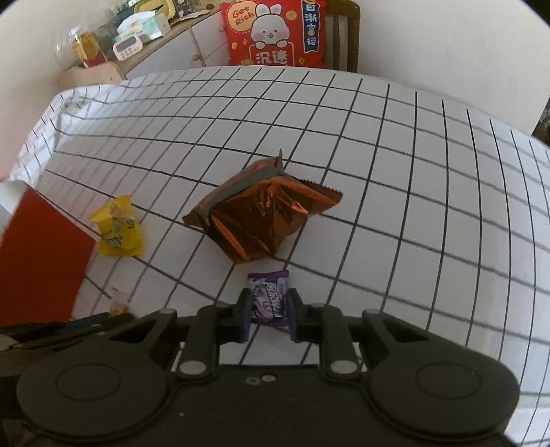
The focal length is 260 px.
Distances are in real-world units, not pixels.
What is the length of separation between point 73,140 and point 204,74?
300 mm

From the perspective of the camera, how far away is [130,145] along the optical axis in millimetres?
305

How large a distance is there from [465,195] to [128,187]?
35.8 cm

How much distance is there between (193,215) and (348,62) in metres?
0.854

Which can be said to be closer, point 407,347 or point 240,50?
point 407,347

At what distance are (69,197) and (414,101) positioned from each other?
490mm

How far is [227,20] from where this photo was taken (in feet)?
2.110

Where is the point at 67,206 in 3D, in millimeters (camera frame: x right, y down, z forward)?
(-293, -39, 280)

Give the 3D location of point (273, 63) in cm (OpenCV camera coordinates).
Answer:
(0.9, -57.8, 72.5)

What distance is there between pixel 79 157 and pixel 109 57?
0.408 m

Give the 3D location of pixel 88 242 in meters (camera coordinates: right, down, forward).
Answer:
(-0.196, 0.009, 0.224)

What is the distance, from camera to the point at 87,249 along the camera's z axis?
22.4 cm

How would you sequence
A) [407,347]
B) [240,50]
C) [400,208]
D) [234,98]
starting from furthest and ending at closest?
[240,50], [234,98], [400,208], [407,347]

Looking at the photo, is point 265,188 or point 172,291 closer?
point 265,188

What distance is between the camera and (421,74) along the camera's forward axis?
2.243 ft

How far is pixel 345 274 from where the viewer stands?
0.582 ft

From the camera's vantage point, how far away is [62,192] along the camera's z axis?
0.302 metres

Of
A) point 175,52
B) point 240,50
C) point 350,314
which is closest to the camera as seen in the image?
point 350,314

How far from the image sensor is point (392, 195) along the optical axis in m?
0.200

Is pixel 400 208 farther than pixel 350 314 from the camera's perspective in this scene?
Yes

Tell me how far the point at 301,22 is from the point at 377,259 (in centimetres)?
81.1

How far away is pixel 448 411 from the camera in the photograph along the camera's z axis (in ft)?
0.112

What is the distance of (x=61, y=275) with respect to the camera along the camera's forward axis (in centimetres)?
18.8
